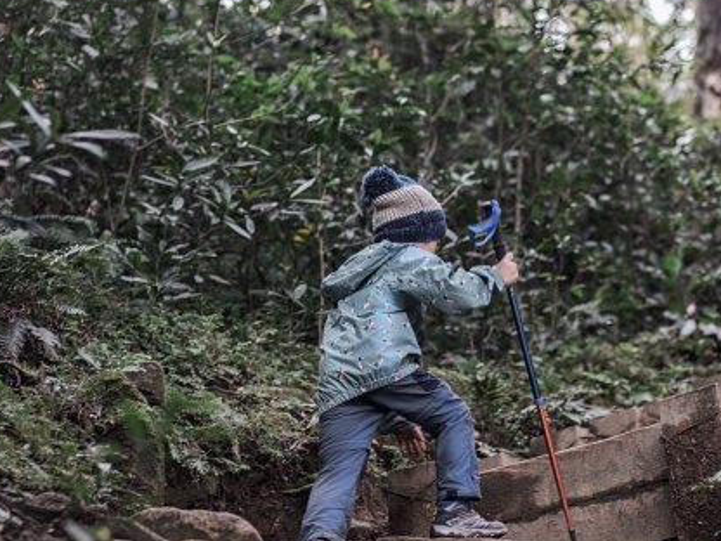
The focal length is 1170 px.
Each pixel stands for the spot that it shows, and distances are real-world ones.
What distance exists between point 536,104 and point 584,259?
4.00ft

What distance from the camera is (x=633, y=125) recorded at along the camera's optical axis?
932 centimetres

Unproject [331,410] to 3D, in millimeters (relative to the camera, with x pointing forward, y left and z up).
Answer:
(4837, 118, -577)

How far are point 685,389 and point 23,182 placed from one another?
4.31m

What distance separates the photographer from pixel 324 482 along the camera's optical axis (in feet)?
15.3

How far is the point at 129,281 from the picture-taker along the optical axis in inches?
243

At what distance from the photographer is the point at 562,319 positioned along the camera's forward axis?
8251 mm

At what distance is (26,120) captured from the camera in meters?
3.61

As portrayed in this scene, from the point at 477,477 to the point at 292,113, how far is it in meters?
3.04

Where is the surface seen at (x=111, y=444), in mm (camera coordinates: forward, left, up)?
(4578, 963, -675)

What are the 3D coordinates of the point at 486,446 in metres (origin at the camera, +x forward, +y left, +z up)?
(6.33, -0.68, -0.96)

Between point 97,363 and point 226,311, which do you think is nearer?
point 97,363

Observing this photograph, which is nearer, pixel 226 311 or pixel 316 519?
pixel 316 519

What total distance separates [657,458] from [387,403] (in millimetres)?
1214

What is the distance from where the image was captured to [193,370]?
5748mm

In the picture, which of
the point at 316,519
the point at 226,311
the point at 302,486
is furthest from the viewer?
the point at 226,311

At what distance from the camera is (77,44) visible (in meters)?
7.27

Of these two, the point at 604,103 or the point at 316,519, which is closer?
the point at 316,519

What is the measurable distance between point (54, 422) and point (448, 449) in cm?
156

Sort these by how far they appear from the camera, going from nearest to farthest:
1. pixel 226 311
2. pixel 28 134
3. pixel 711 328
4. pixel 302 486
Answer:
1. pixel 28 134
2. pixel 302 486
3. pixel 226 311
4. pixel 711 328

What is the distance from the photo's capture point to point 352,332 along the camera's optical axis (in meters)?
4.90

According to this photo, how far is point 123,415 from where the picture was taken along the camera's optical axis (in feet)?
14.9

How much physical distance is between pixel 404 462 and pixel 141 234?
1991 mm
